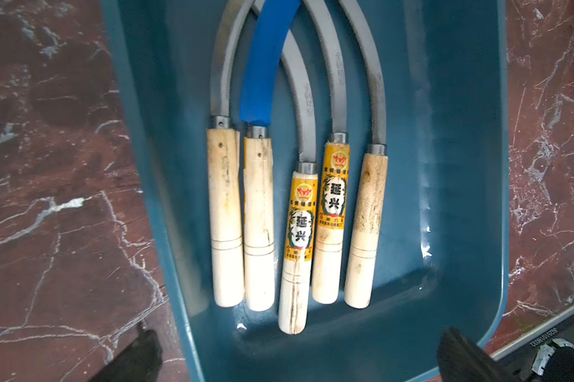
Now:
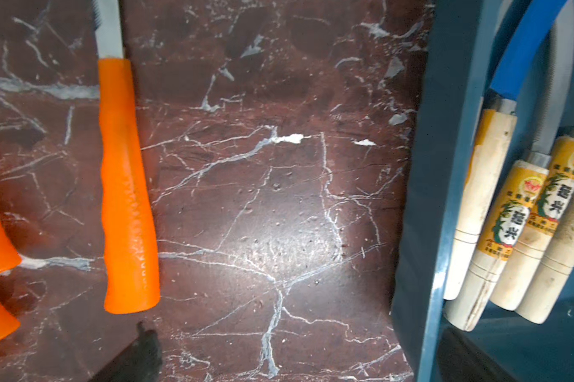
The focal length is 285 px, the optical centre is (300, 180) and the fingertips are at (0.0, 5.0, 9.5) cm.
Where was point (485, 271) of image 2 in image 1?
[291, 275]
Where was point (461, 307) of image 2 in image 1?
[283, 312]
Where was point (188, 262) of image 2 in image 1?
out of view
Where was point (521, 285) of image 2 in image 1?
[330, 278]
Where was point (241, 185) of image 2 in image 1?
[32, 258]
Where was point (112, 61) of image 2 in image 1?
out of view
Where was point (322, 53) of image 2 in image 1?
[78, 124]
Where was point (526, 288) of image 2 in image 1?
[339, 279]
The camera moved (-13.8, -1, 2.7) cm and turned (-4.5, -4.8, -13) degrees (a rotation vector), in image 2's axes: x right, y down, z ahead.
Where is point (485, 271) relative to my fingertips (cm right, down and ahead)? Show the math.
Same point in image 1: (291, 275)
Lens distortion: small
Corrected for the turn = (291, 275) rotated by (4.5, 4.8, 13) degrees = (296, 249)
Disparity in x = 296 − 485 = -189 px
Pixels from centre = 296 − 300 = -4 px
Depth = (focal length × move right − pixels from centre × move ahead) ÷ disparity = (285 × (-13.8) − (-4) × 2.7) ÷ (-189) = (-3933 − (-10.8)) ÷ (-189) = -3922.2 ÷ (-189) = 20.8 cm
Right of the camera ≈ 13.6 cm
Down from the camera ≈ 6.2 cm
Offset = (right, down, depth) − fingertips = (13.6, 6.2, 20.8) − (0.0, 5.0, 9.5) = (13.6, 1.2, 11.3) cm
If I closed now, would that point be between the fingertips? no
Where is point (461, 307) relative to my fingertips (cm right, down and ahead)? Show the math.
Same point in image 1: (283, 312)
Lens distortion: small
Corrected for the turn = (283, 312) rotated by (4.5, 4.8, 13) degrees = (281, 281)
Disparity in x = 281 − 461 = -180 px
Pixels from centre = 281 − 300 = -19 px
Depth = (focal length × move right − pixels from centre × move ahead) ÷ disparity = (285 × (-13.8) − (-19) × 2.7) ÷ (-180) = (-3933 − (-51.3)) ÷ (-180) = -3881.7 ÷ (-180) = 21.6 cm
Right of the camera ≈ 12.3 cm
Down from the camera ≈ 9.0 cm
Offset = (right, down, depth) − fingertips = (12.3, 9.0, 21.6) − (0.0, 5.0, 9.5) = (12.3, 4.0, 12.1) cm
If I closed now, would that point be between the fingertips? no
